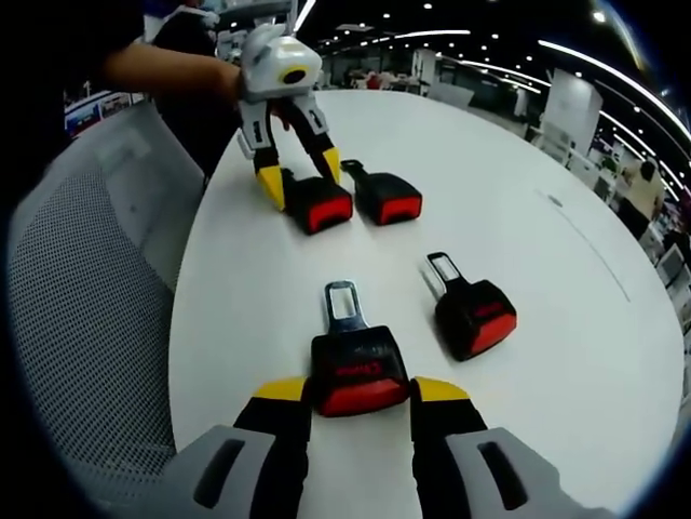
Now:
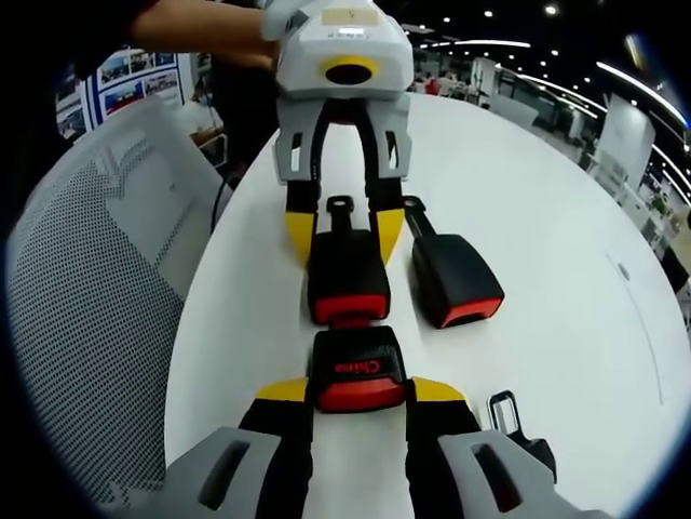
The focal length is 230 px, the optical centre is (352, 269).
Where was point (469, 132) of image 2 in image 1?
[403, 115]
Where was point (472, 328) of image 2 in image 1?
[406, 224]
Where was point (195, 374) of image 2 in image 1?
[198, 292]
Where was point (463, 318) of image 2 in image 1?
[397, 215]
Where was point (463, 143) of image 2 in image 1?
[397, 123]
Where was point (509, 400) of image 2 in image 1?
[445, 258]
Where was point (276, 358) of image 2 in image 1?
[264, 261]
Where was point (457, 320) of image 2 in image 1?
[392, 217]
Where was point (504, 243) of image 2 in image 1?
[429, 181]
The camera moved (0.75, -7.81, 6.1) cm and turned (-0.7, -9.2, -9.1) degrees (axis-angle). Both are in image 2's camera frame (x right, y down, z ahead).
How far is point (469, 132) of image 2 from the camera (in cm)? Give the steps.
Match in image 1: (403, 115)
Lens distortion: too large to triangulate
Depth by eye ≈ 51.0 cm
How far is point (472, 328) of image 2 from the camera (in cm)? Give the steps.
Match in image 1: (406, 224)
Lens distortion: too large to triangulate
Depth by eye ≈ 15.3 cm
